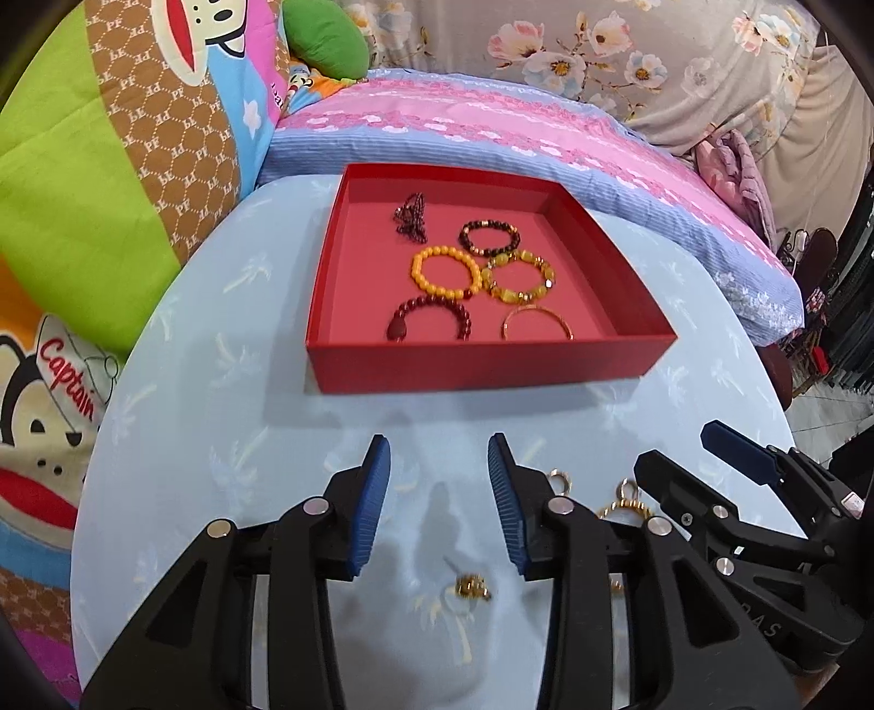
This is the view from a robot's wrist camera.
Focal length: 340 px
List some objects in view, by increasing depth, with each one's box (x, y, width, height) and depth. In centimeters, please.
1. gold ring: [455, 573, 37, 28]; 14.0 cm
2. dark red bead bracelet: [386, 295, 85, 47]; 22.2 cm
3. gold bracelet: [481, 250, 74, 55]; 25.8 cm
4. gold bracelet: [411, 246, 71, 54]; 26.0 cm
5. dark bead necklace: [394, 193, 33, 51]; 31.0 cm
6. red box: [306, 164, 370, 229]; 31.7 cm
7. pink blue bedspread: [259, 69, 544, 276]; 45.8 cm

